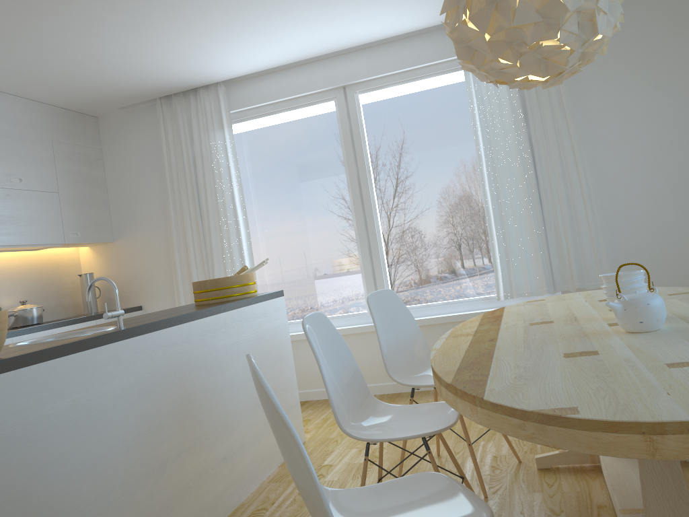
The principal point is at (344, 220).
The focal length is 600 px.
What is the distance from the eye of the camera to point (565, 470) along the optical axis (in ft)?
8.73

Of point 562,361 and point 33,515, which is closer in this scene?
point 562,361

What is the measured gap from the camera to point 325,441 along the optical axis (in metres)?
3.64

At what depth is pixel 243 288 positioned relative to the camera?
3.50m

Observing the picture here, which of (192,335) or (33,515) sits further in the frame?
(192,335)

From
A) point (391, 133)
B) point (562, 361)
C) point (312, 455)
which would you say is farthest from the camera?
point (391, 133)

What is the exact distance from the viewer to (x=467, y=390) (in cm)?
145

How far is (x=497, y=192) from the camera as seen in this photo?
172 inches

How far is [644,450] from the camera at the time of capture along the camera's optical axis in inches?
41.1

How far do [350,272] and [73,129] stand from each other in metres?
2.67

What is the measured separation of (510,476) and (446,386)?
1.41 meters

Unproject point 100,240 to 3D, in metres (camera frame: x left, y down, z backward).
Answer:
(2.13, 0.17, -5.20)

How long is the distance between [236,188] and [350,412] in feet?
10.1

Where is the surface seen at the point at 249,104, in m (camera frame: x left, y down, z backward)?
(0.80, -0.98, -5.00)

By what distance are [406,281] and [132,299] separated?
2470 millimetres

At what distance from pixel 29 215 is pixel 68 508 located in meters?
3.16

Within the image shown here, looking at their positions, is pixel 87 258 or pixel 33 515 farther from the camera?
pixel 87 258

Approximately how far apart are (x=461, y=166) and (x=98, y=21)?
2692mm

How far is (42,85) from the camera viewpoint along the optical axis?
444 cm

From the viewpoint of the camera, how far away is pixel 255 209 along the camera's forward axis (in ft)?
16.7

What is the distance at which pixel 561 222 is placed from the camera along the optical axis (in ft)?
13.8

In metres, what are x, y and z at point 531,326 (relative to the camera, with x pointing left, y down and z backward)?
(-0.70, 0.40, -2.24)

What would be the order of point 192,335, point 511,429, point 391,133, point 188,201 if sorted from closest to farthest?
point 511,429 → point 192,335 → point 391,133 → point 188,201
